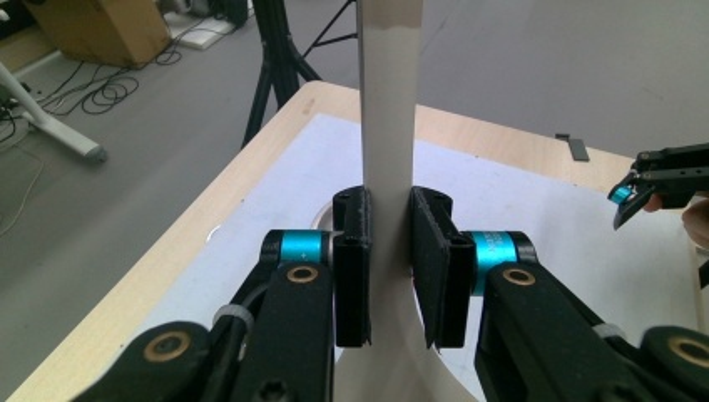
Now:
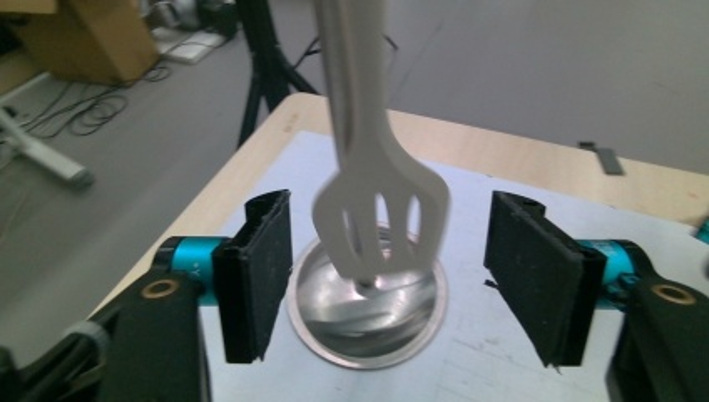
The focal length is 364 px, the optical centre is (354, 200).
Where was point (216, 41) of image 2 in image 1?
[225, 28]
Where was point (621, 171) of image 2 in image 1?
[587, 158]
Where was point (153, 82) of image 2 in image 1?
[164, 66]
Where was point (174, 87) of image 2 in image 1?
[184, 72]
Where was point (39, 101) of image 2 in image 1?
[52, 79]
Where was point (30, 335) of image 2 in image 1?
[51, 297]
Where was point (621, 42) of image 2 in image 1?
[614, 47]
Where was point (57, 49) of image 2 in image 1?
[72, 29]
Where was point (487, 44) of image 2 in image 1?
[487, 43]
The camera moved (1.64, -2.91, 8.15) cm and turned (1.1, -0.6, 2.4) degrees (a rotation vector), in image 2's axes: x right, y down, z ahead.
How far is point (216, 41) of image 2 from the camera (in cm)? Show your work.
In image 1: (225, 28)
Lens distortion: small
With the camera's turn undone = (225, 28) rotated by (-1.1, 0.6, -2.4) degrees = (224, 42)
Disparity in x = 224 − 216 = 8 px, too small to triangulate
Estimated depth ≈ 194.1 cm
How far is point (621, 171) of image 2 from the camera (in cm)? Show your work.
In image 1: (587, 158)
Lens distortion: small
With the camera's turn undone = (587, 158) rotated by (-1.1, 0.6, -2.4) degrees = (590, 155)
Disparity in x = 590 − 621 = -31 px
Pixels from centre = 590 − 354 = 236 px
Depth = (focal length × move right − pixels from centre × move ahead) / disparity = (364 × 1.64 − 236 × 8.15) / (-31) = (596.96 − 1923.4) / (-31) = -1326.44 / (-31) = 42.8 cm
